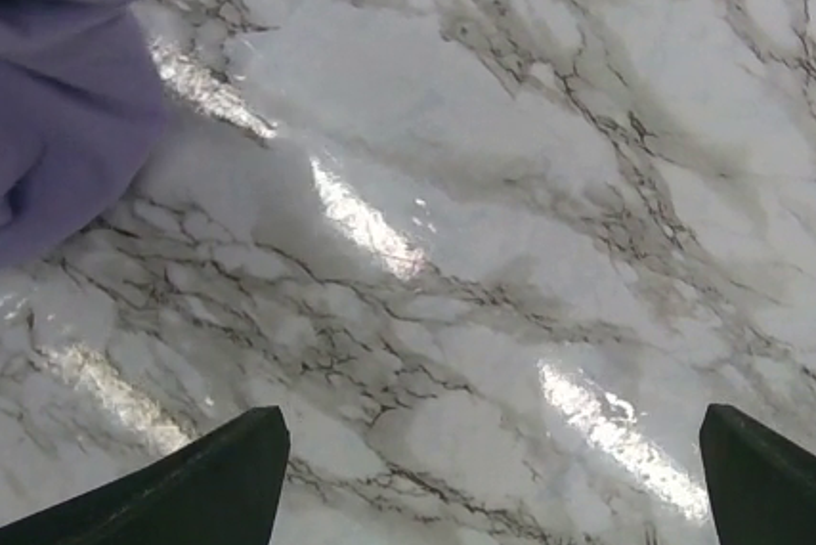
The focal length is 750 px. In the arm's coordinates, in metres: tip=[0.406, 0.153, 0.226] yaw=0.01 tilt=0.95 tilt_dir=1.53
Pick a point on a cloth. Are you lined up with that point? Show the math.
Cloth: pixel (33, 90)
Going straight down, the gripper lands at: (479, 400)
Gap right in the image ~ -0.171 m
Gap up in the image ~ 0.122 m
Image right, in the arm's axes = (cos(yaw), sin(yaw)) = (cos(0.01), sin(0.01)) = (1.000, 0.010)
Image up, in the arm's axes = (-sin(yaw), cos(yaw)) = (-0.010, 1.000)
Move = gap right * image right + gap up * image up = -0.171 * (1.000, 0.010) + 0.122 * (-0.010, 1.000) = (-0.172, 0.120) m
New position = tip + move = (0.406, 0.153) + (-0.172, 0.120) = (0.234, 0.273) m
Distance to move = sqrt((-0.172)**2 + 0.120**2) = 0.210 m
Lined up (within 0.02 m)? 0.210 >= 0.02, so no
